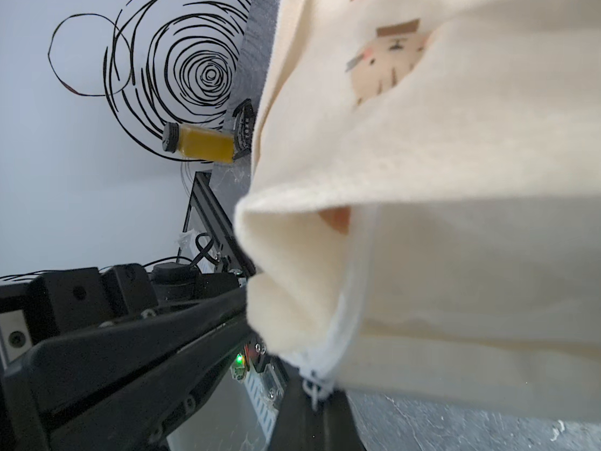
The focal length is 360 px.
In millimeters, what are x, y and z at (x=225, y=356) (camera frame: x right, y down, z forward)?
(-27, 44, 139)

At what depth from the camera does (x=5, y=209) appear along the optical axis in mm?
640

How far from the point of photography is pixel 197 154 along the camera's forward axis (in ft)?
1.82

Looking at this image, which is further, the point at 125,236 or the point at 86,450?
the point at 125,236

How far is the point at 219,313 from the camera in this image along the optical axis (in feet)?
0.45

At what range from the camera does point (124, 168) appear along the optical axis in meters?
0.69

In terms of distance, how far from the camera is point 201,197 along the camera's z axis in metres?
0.72

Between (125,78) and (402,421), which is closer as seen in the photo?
(402,421)

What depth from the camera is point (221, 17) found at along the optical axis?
0.60 meters

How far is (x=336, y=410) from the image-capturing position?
81mm

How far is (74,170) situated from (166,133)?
0.786ft

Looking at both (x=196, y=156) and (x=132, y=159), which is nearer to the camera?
(x=196, y=156)

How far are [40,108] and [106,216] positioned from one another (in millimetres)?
214

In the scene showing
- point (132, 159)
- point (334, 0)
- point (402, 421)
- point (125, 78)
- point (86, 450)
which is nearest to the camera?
point (86, 450)

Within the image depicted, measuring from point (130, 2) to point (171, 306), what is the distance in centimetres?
58.1

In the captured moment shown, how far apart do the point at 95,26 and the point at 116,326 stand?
0.60 meters

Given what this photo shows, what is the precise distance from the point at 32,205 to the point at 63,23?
0.978ft

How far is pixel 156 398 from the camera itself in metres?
0.12

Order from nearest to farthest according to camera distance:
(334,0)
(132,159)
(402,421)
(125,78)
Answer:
(334,0) → (402,421) → (125,78) → (132,159)

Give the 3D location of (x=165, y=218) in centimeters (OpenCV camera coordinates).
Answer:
(-28.3, -1.7, 77.4)

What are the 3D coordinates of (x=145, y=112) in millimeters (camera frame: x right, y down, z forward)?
(-281, -193, 653)

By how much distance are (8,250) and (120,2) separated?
0.46 m

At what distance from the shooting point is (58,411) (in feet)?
0.39
